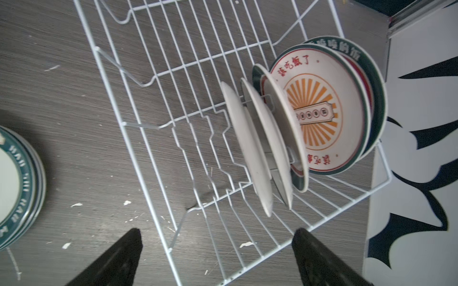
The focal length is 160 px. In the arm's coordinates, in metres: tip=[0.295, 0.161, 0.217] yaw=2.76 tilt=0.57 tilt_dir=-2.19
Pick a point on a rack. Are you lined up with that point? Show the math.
Rack: pixel (212, 52)
Where the gripper would land: (204, 184)
Gap right in the image ≈ 0.010 m
Gap up in the image ≈ 0.236 m
Image right, in the arm's axes = (cos(yaw), sin(yaw)) = (cos(2.76), sin(2.76)) = (-0.928, 0.372)
Image up, in the arm's axes = (-sin(yaw), cos(yaw)) = (-0.372, -0.928)
Move = gap right * image right + gap up * image up = 0.010 * (-0.928, 0.372) + 0.236 * (-0.372, -0.928) = (-0.097, -0.215) m
New position = tip + move = (0.295, 0.161) + (-0.097, -0.215) = (0.198, -0.054) m
Length of the move = sqrt((-0.097)^2 + (-0.215)^2) = 0.236 m
Lined up (within 0.02 m)? 0.236 >= 0.02, so no
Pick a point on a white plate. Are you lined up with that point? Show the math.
White plate: pixel (255, 170)
Where the gripper would land: (204, 184)
Gap right in the image ≈ 0.040 m
Gap up in the image ≈ 0.033 m
Image right, in the arm's axes = (cos(yaw), sin(yaw)) = (cos(2.76), sin(2.76)) = (-0.928, 0.372)
Image up, in the arm's axes = (-sin(yaw), cos(yaw)) = (-0.372, -0.928)
Move = gap right * image right + gap up * image up = 0.040 * (-0.928, 0.372) + 0.033 * (-0.372, -0.928) = (-0.049, -0.016) m
New position = tip + move = (0.295, 0.161) + (-0.049, -0.016) = (0.246, 0.145) m
Length of the move = sqrt((-0.049)^2 + (-0.016)^2) = 0.052 m
Lined up (within 0.02 m)? 0.052 >= 0.02, so no
